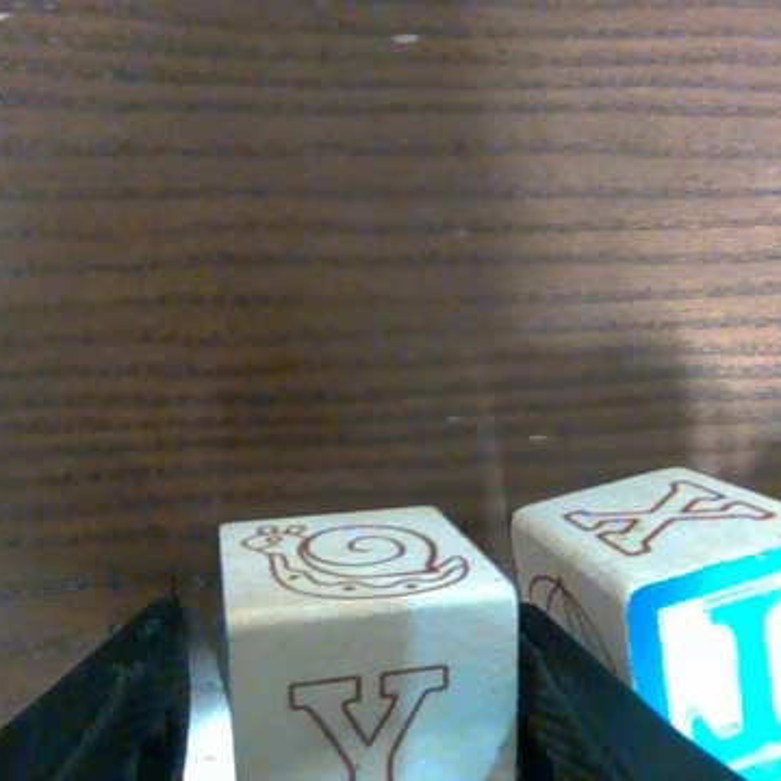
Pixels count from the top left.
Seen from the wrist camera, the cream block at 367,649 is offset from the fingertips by 4 mm to the right.
